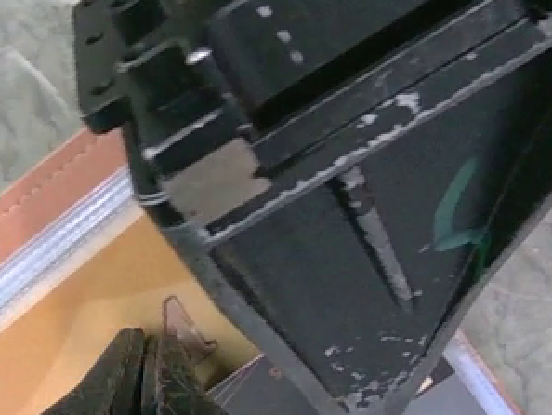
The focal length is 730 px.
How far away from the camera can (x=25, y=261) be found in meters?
0.144

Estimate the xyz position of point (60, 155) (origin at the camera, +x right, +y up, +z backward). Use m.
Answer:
(-0.045, 0.011, -0.149)

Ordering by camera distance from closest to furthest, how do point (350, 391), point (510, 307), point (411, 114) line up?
point (411, 114)
point (350, 391)
point (510, 307)

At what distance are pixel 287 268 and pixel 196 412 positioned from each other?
0.089 feet

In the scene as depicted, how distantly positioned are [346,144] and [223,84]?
0.078ft

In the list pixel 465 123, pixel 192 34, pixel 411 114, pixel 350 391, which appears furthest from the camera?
pixel 350 391

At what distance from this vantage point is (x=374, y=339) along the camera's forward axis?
5.11 inches

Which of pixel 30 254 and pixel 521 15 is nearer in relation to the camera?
pixel 521 15

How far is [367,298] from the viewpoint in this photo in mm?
123

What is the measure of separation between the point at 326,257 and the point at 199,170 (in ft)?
0.160

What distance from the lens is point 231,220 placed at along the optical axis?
0.088 m

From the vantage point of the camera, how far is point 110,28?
93mm

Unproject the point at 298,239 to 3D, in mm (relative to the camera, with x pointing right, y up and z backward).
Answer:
(3, -5, -109)

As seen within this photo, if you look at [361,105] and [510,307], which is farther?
[510,307]

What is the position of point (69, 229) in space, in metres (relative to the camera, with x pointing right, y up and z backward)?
(-0.042, -0.004, -0.145)

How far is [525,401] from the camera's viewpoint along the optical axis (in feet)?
0.588

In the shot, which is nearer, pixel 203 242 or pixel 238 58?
pixel 238 58

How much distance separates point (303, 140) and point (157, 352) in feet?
0.204

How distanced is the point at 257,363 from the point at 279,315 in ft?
0.125

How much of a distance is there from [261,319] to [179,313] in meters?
0.043

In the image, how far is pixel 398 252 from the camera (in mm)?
118

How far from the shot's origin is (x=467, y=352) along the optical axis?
6.73 inches

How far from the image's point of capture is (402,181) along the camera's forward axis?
0.364 ft
